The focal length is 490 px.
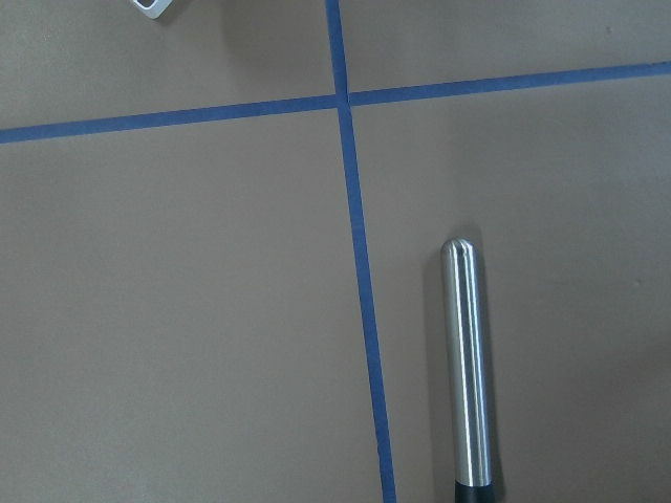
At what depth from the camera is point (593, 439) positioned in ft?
1.209

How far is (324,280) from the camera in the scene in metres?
0.358

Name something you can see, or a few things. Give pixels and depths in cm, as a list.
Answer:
- steel muddler [467,367]: 35.2 cm

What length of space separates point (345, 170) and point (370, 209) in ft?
0.111

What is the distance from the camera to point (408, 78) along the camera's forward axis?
358 mm

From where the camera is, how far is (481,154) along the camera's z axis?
36.2 centimetres

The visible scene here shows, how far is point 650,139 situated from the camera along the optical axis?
0.367 metres

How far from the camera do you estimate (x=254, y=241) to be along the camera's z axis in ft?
1.165

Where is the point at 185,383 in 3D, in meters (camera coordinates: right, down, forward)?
(-0.110, 0.094, 0.354)

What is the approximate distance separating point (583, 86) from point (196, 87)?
28.6 cm

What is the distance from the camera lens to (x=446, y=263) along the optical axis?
35.4cm

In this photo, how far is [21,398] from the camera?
34.9 cm

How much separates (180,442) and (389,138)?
0.884 feet

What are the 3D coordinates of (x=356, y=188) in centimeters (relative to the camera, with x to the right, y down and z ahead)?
(1.5, -4.9, 35.8)

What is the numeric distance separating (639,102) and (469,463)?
0.975 ft
